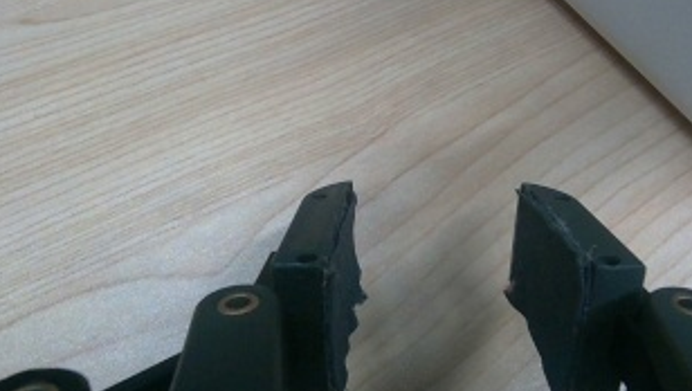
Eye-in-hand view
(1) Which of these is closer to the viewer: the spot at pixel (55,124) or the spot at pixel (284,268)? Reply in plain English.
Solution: The spot at pixel (284,268), I think.
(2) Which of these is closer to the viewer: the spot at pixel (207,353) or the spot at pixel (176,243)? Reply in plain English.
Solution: The spot at pixel (207,353), I think.
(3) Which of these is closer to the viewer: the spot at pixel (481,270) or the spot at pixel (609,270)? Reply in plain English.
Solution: The spot at pixel (609,270), I think.
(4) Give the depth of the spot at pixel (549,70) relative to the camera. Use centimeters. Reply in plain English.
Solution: The depth is 14.7 cm.
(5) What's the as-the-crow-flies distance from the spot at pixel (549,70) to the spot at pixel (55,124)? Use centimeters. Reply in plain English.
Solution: 14.6 cm
